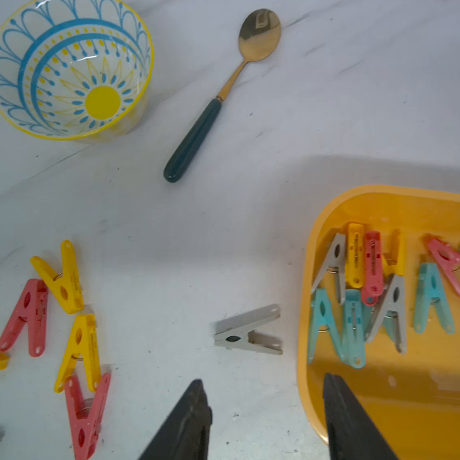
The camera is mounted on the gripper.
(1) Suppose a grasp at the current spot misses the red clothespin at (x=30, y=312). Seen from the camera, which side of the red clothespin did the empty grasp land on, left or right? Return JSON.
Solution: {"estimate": "right"}
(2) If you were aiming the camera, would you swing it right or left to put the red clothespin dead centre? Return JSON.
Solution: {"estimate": "left"}
